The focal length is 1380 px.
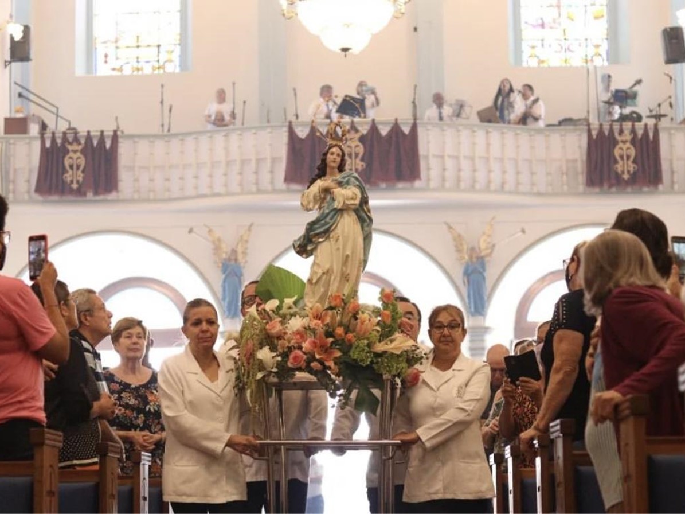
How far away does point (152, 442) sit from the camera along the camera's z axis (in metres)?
8.15

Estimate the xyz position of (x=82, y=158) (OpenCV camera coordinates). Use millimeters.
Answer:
(-4075, -1552, 21614)

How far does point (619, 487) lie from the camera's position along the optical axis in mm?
5081

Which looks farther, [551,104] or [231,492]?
[551,104]

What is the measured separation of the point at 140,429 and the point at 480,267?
13997 millimetres

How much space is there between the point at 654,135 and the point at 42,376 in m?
17.2

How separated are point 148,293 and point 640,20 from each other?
988 cm

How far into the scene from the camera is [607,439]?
5175 millimetres

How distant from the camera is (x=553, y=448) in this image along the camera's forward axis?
625 centimetres

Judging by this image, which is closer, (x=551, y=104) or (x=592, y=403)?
(x=592, y=403)

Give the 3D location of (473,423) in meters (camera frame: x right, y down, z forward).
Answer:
(0.72, 0.92, 7.63)

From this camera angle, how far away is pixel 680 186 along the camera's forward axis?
21718 mm

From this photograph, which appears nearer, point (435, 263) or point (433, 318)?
point (433, 318)

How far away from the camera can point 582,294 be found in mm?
6108

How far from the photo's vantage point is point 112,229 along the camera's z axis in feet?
72.3

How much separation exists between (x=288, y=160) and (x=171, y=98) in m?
3.82

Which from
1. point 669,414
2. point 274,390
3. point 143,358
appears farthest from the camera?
point 143,358

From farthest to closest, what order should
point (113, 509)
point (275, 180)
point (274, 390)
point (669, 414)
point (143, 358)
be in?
point (275, 180)
point (143, 358)
point (274, 390)
point (113, 509)
point (669, 414)

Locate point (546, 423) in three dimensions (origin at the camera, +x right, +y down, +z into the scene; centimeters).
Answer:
(94, 76, 635)

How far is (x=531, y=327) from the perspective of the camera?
76.6 feet

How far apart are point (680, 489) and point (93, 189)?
58.2 feet

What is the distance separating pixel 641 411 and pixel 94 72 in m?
21.1

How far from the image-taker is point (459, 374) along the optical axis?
7650 millimetres
